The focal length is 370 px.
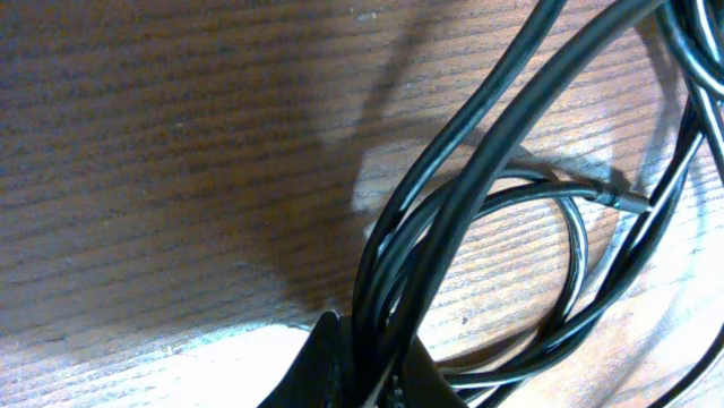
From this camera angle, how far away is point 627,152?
117mm

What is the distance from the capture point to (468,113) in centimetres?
8.8

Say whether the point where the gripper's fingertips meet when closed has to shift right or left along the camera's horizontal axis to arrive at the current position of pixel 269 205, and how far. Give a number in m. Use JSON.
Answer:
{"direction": "left", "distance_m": 0.021}

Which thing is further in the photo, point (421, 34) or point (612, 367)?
point (612, 367)

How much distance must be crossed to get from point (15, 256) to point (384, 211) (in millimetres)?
76

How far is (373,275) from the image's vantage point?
9.0 centimetres

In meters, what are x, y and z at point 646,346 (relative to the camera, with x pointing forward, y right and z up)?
(0.170, 0.132, -0.066)

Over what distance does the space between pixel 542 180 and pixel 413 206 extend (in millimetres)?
42

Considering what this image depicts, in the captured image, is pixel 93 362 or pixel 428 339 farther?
pixel 428 339

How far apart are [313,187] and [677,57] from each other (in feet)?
0.368

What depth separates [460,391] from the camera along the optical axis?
13.0cm

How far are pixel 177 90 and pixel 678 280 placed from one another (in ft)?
0.661

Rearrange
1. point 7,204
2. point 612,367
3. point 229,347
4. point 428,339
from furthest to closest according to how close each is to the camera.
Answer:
point 612,367
point 428,339
point 229,347
point 7,204

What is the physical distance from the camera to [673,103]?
0.383ft

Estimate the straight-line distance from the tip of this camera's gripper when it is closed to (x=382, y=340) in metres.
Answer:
0.017

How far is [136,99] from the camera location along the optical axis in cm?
6.8

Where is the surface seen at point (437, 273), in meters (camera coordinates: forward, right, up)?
(0.074, 0.015, -0.014)

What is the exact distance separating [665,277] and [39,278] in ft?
0.688

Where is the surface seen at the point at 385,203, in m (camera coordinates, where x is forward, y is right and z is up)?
(0.094, 0.005, 0.000)

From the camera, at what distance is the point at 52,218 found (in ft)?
0.230

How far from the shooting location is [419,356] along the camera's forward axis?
0.070 metres

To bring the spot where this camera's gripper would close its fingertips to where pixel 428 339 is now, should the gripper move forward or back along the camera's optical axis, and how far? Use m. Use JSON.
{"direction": "forward", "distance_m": 0.022}

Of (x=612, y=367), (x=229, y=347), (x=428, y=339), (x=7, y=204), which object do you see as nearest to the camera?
(x=7, y=204)

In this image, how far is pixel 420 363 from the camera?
2.66 inches

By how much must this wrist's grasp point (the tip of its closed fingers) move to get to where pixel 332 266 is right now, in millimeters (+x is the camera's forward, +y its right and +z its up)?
(0, -8, 18)

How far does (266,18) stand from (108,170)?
0.042 metres
